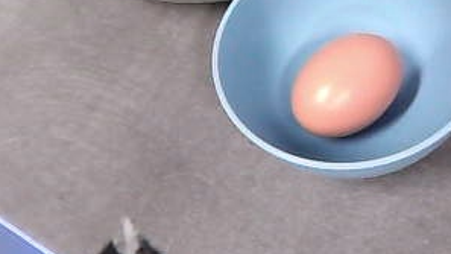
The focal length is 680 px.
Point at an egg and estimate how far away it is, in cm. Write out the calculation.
Pixel: (350, 81)
Edge pixels: (304, 128), (389, 42)
Span in the image = √((389 − 304)² + (128 − 42)²) = 121 px
True span ≈ 5.7 cm
Distance = focal length × true span ÷ span in the image = 680 × 5.7 ÷ 121 = 32.0 cm
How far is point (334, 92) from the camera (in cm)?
32.3
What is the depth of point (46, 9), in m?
0.461
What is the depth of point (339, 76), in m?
0.324
